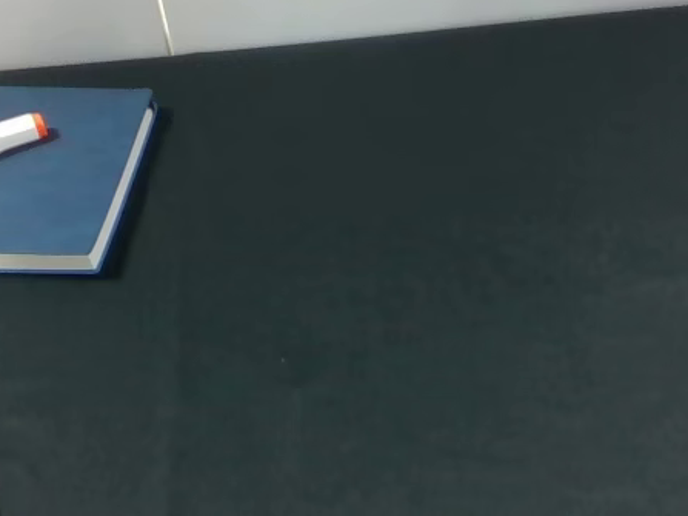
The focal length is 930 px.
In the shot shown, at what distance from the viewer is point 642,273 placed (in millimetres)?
480

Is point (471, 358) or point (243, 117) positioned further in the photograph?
point (243, 117)

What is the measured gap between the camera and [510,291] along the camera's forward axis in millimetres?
476

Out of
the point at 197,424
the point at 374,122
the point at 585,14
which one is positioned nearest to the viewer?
the point at 197,424

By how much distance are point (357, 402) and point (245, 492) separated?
0.219 ft

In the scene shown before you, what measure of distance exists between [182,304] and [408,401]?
131 millimetres

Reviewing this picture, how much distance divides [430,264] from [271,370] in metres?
0.104

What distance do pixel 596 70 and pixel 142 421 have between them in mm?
363

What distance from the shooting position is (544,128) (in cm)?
56.7

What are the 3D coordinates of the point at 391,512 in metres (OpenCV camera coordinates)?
(0.020, 0.107, 0.392)

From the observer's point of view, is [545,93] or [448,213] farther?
[545,93]

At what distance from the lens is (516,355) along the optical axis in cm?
44.7

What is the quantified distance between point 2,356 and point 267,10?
29.6 cm

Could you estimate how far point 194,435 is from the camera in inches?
16.76

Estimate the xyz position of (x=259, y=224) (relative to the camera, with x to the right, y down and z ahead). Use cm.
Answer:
(-4.7, -1.9, 52.1)

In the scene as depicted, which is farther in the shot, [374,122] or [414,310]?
[374,122]

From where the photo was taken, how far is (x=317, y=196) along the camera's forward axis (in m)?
0.535

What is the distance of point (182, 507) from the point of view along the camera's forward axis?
400mm

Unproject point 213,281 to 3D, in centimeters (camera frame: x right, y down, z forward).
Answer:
(-6.9, 1.2, 49.3)

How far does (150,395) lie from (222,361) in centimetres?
3.8

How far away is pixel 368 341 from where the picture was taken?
458mm

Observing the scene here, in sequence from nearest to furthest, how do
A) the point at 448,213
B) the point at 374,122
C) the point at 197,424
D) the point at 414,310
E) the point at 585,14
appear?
the point at 197,424, the point at 414,310, the point at 448,213, the point at 374,122, the point at 585,14

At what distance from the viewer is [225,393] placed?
17.35 inches
